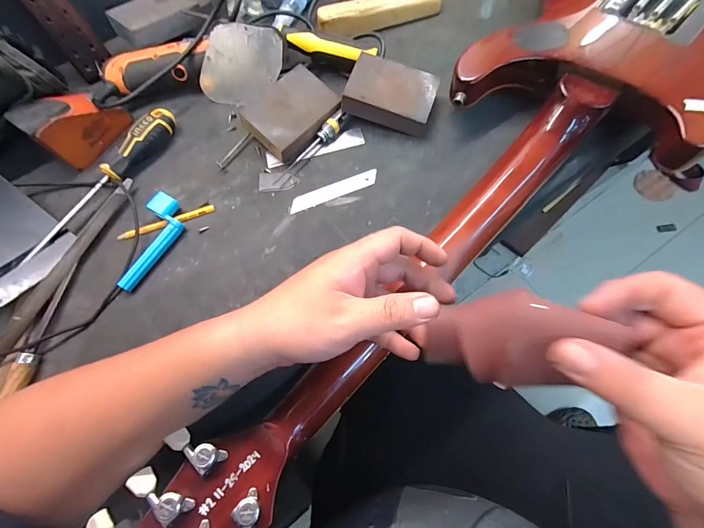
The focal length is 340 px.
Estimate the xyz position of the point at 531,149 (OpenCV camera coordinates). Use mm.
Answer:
(192, -123, 363)

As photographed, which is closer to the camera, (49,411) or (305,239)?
(49,411)

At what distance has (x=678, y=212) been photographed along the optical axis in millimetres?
1141

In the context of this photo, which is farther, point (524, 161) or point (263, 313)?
point (524, 161)

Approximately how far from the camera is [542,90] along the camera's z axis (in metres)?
0.39

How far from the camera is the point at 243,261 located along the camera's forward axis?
36.1 cm

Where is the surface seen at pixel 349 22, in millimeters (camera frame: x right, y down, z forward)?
(-4, -331, 465)

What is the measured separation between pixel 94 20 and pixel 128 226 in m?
0.31

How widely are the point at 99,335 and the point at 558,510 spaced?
54.0 cm

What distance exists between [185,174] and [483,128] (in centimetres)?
36.4

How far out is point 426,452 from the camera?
0.48 m

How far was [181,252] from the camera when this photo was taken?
0.37 m

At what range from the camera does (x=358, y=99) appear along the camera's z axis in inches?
15.21

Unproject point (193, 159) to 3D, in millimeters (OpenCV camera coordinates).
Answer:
(-198, -131, 424)

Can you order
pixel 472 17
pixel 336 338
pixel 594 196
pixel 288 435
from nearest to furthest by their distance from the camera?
pixel 336 338
pixel 288 435
pixel 472 17
pixel 594 196

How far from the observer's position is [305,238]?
0.36m

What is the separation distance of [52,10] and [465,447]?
2.594 ft

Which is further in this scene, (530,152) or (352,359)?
(530,152)

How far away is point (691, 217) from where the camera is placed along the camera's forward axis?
1140mm

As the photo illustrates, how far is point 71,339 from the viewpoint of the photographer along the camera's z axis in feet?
1.13

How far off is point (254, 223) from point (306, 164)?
0.310 feet

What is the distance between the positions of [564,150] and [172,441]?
45.6 cm

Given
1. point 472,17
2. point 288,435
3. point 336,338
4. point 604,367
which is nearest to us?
point 604,367
